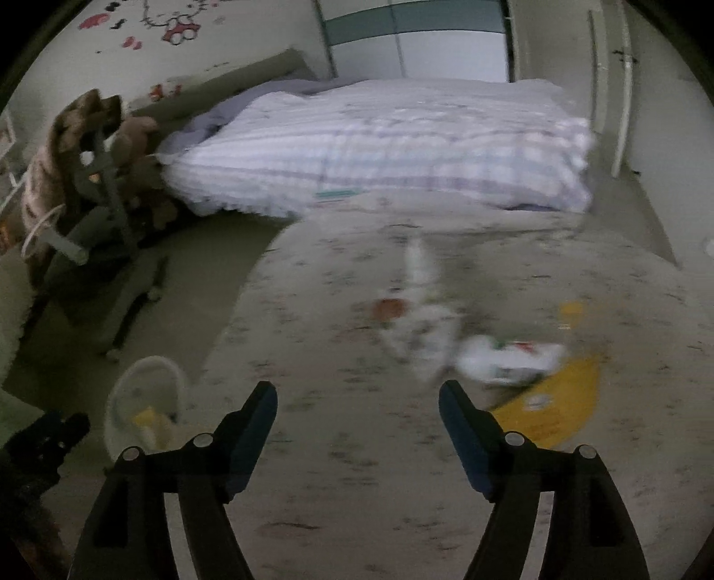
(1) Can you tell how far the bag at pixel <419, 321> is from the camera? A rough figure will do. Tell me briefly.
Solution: Roughly 23 centimetres from the viewpoint.
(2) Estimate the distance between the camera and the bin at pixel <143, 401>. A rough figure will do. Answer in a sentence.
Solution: I'd say 34 centimetres.
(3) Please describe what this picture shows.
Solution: The picture shows a bedroom viewed from above a pale, patterned surface holding a few blurry white and yellow items, with a bed covered in checked bedding in the background and two dark gripper fingers in the foreground.
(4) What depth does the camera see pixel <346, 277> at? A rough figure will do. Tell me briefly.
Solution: 32 centimetres.
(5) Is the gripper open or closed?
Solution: It is open.
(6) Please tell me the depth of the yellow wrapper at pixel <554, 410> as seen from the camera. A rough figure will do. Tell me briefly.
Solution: Estimated at 16 centimetres.
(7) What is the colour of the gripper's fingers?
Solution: Black.
